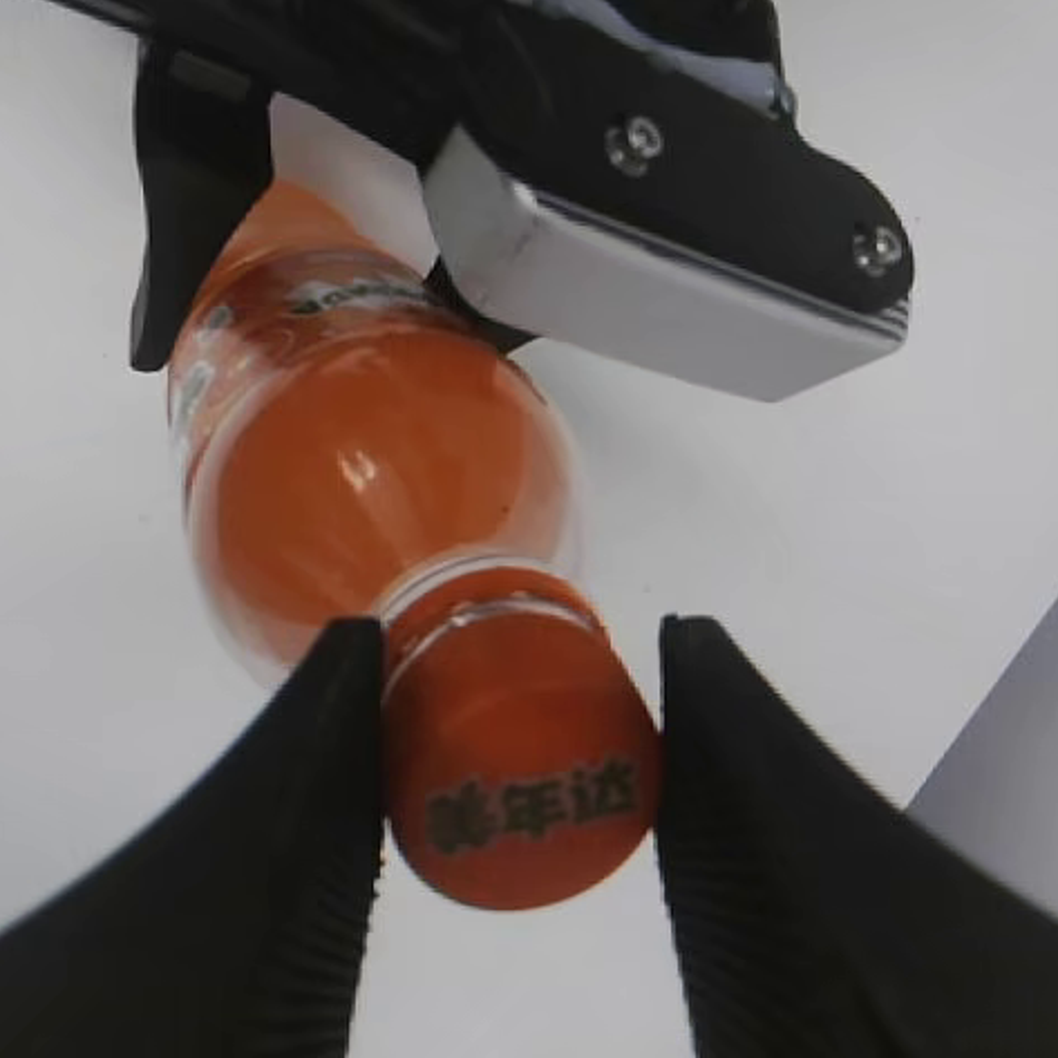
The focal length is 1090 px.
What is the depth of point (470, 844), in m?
0.107
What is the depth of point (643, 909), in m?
0.460
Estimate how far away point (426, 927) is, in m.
0.421
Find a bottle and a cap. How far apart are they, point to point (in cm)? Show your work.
Bottle: at (376, 466), depth ≈ 15.2 cm
Cap: at (520, 732), depth ≈ 10.7 cm
Difference across the image ≈ 3.4 cm
Depth difference = 15.2 - 10.7 = 4.5 cm
Total distance = sqrt(difference across the image^2 + depth difference^2) = sqrt(3.4^2 + 4.5^2) = 5.6 cm
